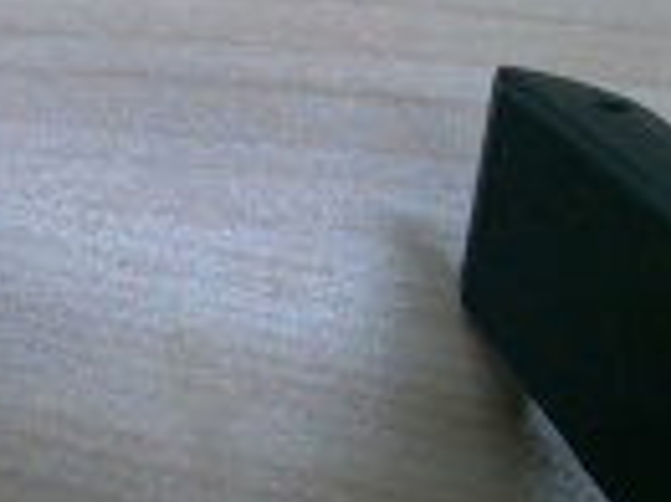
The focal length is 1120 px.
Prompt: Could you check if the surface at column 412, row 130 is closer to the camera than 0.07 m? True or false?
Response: False.

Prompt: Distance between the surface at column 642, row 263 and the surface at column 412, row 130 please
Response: Close to 0.043 m.

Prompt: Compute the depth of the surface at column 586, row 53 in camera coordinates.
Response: 0.127 m, roughly.

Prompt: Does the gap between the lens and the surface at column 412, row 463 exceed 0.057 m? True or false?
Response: True.

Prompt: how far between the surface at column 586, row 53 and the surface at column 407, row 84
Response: 0.020 m or so.

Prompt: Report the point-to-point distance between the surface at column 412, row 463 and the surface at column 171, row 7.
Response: Approximately 0.052 m.

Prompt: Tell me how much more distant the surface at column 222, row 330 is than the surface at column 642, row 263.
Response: 0.027 m.

